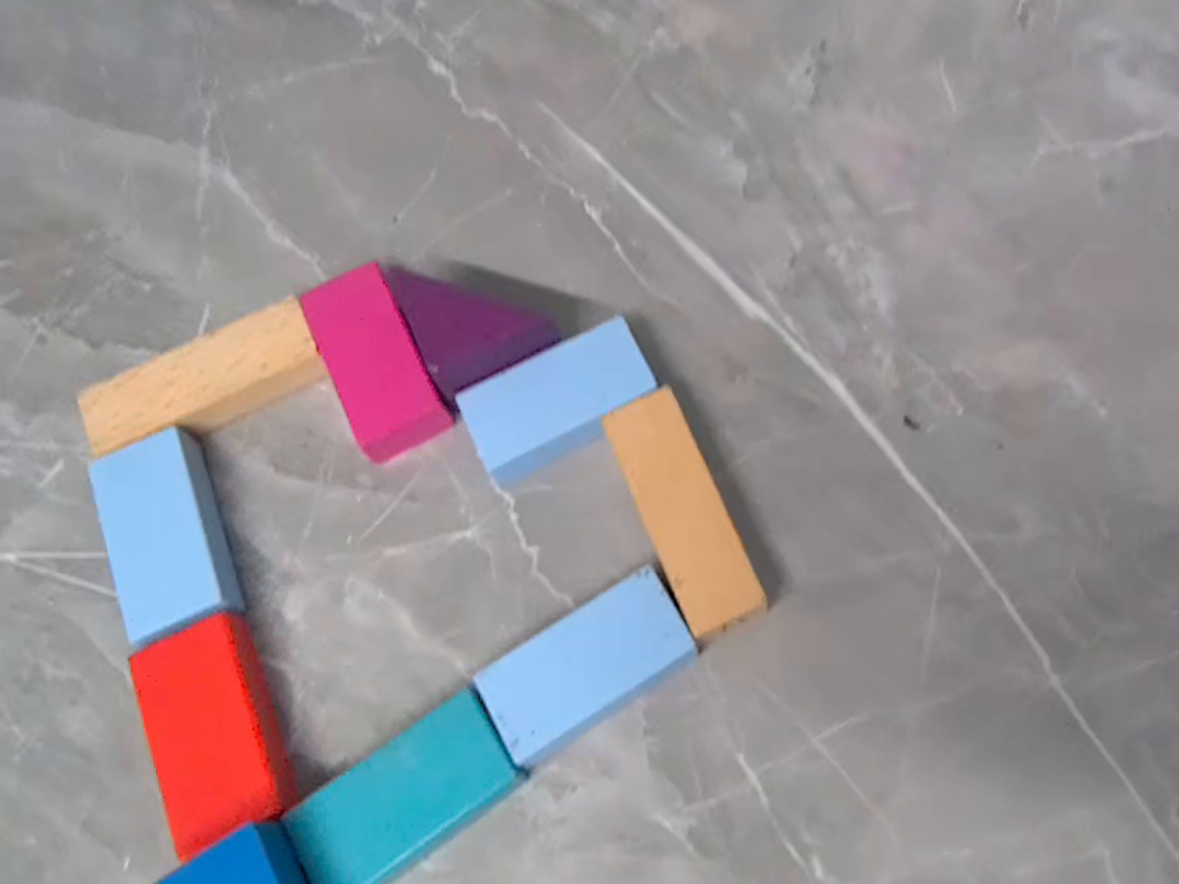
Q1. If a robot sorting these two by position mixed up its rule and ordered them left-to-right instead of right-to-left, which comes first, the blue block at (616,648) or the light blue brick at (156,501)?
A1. The light blue brick

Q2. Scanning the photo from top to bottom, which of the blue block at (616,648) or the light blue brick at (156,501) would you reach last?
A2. The blue block

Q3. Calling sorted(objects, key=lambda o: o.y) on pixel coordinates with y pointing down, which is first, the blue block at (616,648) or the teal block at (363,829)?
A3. The blue block

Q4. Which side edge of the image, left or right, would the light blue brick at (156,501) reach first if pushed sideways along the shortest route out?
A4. Left

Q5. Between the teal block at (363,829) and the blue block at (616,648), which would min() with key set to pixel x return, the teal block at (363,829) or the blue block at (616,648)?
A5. The teal block

